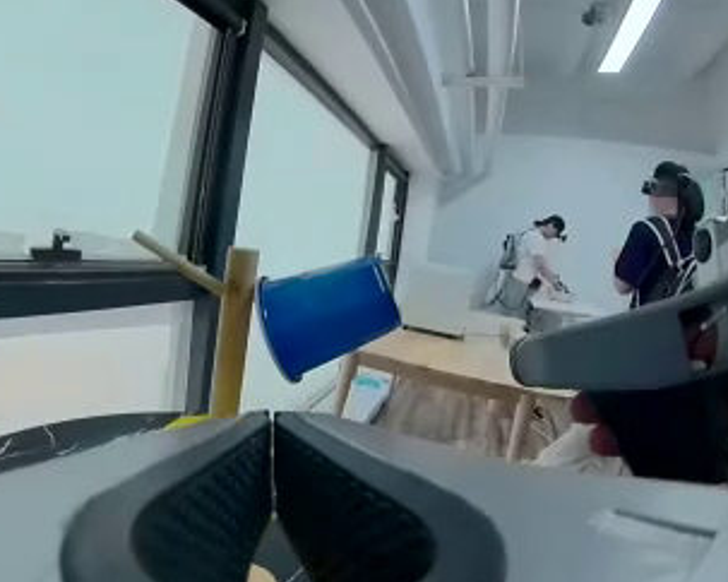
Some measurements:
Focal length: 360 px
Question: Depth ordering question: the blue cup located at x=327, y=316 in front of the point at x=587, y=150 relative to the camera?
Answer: yes

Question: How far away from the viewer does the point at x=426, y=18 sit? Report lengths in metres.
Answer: It's about 1.263 metres away.

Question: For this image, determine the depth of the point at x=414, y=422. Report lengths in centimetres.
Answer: The point at x=414, y=422 sits about 240.1 centimetres away.

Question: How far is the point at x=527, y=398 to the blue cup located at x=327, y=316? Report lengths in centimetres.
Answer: Looks like 103.4 centimetres.

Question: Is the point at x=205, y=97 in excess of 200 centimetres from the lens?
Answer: no

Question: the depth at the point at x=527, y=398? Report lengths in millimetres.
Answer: That's 1062 millimetres.

